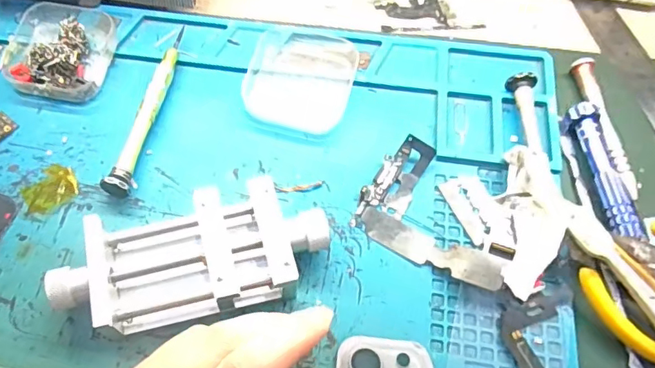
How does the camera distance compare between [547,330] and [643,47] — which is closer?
[547,330]

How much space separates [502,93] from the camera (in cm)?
32.9

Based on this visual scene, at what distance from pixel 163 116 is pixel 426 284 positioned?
7.11 inches

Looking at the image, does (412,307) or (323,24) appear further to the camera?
(323,24)

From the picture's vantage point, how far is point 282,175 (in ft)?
0.96

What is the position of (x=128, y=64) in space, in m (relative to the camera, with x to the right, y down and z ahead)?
(-0.131, -0.079, 0.321)

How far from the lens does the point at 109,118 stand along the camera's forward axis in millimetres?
305

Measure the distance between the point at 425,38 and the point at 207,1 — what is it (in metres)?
0.15

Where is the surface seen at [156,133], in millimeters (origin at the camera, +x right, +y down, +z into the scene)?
(-104, -31, 296)

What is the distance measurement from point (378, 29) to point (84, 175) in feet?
0.71

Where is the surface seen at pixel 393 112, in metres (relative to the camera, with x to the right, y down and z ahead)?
(0.038, -0.043, 0.318)

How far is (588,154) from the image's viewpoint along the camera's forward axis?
1.017ft

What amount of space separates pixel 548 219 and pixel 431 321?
7.7 cm

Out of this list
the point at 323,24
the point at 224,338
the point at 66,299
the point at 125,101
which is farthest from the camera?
the point at 323,24

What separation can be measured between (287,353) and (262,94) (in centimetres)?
17.8

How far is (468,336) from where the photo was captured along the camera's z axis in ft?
0.85

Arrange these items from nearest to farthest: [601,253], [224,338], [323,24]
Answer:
[224,338] → [601,253] → [323,24]

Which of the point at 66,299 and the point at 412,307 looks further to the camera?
the point at 412,307

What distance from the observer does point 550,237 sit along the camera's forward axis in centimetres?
26.6

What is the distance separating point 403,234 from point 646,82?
19.0 centimetres

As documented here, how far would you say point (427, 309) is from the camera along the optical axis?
0.26 m

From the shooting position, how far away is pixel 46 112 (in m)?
0.30

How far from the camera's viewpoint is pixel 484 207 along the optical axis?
293 millimetres
